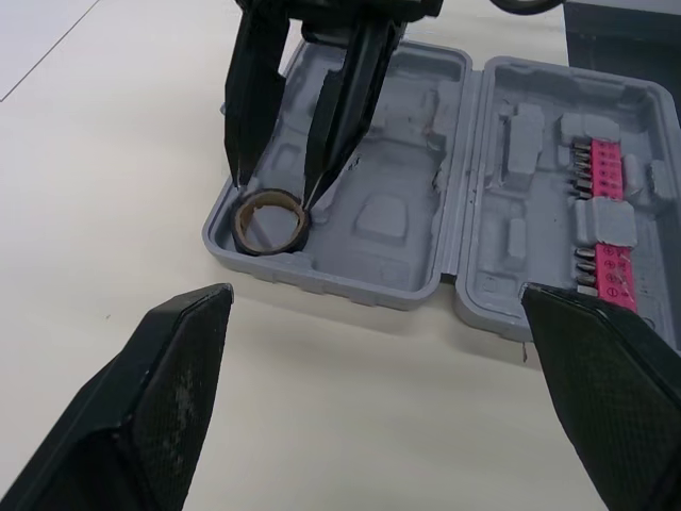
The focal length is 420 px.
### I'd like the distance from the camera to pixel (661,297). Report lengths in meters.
0.206

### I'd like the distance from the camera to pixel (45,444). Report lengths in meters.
0.055

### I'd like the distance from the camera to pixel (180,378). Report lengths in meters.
0.070

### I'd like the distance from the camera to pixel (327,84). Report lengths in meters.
0.159

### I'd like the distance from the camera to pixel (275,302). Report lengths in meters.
0.218

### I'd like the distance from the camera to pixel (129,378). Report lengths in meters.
0.061

